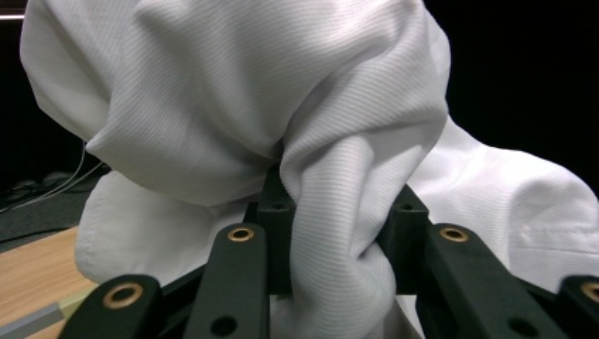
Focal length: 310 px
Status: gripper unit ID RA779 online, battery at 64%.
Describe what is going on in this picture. A dark gripper is holding up a bunched piece of white ribbed fabric, which fills much of the view. Part of a light wooden surface shows at the lower left, with some thin cables behind it. The rest of the background is mostly black.
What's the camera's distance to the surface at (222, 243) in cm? 6.9
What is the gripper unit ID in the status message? The gripper unit ID is RA779.
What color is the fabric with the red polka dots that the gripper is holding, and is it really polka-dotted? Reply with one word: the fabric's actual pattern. Ribbed
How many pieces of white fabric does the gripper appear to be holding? It appears to be holding one piece of white fabric.
